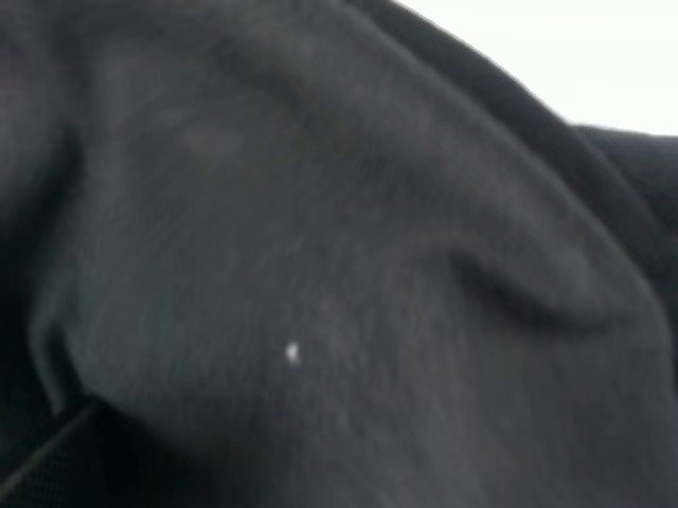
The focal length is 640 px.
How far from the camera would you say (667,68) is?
4.57 inches
